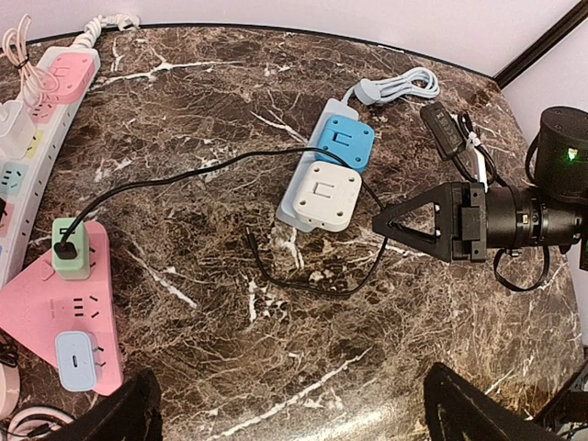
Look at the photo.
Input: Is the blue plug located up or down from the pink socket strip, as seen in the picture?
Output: Up
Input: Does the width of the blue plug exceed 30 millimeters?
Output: Yes
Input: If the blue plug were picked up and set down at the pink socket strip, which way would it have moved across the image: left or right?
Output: Left
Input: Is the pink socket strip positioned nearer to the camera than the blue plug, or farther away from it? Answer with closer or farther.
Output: Closer
